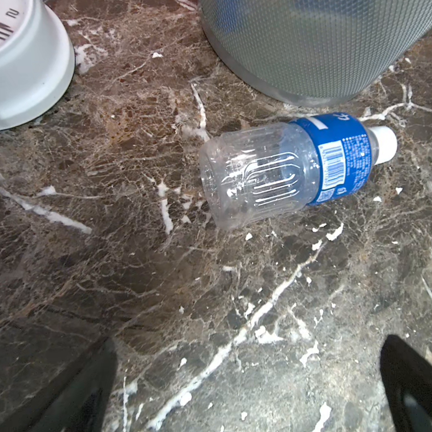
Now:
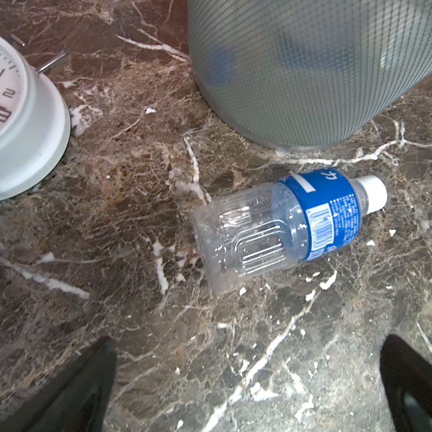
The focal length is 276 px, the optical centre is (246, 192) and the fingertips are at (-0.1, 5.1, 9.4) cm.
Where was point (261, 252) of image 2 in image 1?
[272, 184]
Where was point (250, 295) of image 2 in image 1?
[257, 241]
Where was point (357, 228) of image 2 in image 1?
[367, 173]
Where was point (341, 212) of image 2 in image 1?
[354, 150]
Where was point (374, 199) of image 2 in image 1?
[385, 148]
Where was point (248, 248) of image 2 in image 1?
[258, 178]
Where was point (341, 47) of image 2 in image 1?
out of view
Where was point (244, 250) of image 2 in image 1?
[255, 180]
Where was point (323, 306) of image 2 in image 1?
[329, 256]
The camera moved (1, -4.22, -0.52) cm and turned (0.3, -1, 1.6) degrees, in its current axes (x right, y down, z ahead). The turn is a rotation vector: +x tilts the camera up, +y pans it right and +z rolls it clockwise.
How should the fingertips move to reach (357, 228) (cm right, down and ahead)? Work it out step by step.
Same point in image 1: (367, 173)
Lens distortion: small
Corrected for the turn = (367, 173) rotated by (-0.3, 1, -1.6) degrees = (372, 171)
Disparity in y = 171 - 228 = -57 px
Pixels from centre = 171 - 192 = -21 px
Depth = (focal length · move down - pixels from centre · move ahead) / disparity = (276 · (-4.22) - (-21) · (-0.52)) / (-57) = (-1164.72 - 10.92) / (-57) = -1175.64 / (-57) = 20.6 cm
Right of the camera ≈ 8.3 cm
Down from the camera ≈ 2.5 cm
From the fingertips = (right, down, depth) - fingertips = (8.3, 2.5, 20.6) - (-0.1, 5.1, 9.4) = (8.4, -2.6, 11.2) cm
Would closing now pinch that exact spot? no
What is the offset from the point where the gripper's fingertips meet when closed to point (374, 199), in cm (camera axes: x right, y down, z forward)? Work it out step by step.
Same point in image 1: (385, 148)
Lens distortion: small
Corrected for the turn = (385, 148) rotated by (-0.3, 1, -1.6) degrees = (390, 145)
Disparity in y = 145 - 199 = -54 px
Pixels from centre = 145 - 192 = -47 px
Depth = (focal length · move down - pixels from centre · move ahead) / disparity = (276 · (-4.22) - (-47) · (-0.52)) / (-54) = (-1164.72 - 24.44) / (-54) = -1189.16 / (-54) = 22.0 cm
Right of the camera = (x - centre x) · depth / focal length = (374 - 246) · 22.0 / 276 = 10.2 cm
Down from the camera = (y - centre y) · depth / focal length = (199 - 192) · 22.0 / 276 = 0.6 cm
From the fingertips = (right, down, depth) - fingertips = (10.2, 0.6, 22.0) - (-0.1, 5.1, 9.4) = (10.3, -4.5, 12.6) cm
Would closing now pinch that exact spot? no
